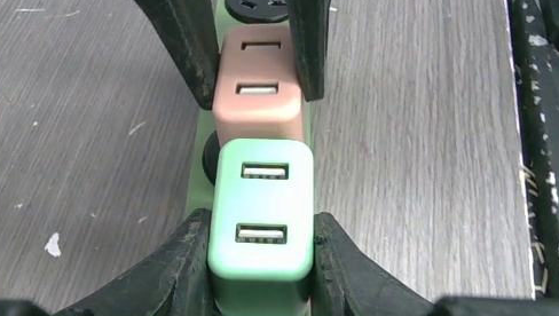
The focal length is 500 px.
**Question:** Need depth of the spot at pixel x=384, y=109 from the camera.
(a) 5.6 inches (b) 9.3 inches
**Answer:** b

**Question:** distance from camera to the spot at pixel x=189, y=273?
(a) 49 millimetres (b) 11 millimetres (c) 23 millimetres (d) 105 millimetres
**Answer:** d

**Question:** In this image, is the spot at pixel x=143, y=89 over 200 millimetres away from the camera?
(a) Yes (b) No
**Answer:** a

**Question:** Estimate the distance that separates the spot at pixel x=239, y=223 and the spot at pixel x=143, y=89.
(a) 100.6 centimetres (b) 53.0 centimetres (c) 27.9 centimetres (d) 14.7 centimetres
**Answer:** d

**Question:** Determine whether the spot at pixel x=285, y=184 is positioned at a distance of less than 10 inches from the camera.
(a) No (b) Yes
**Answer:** b

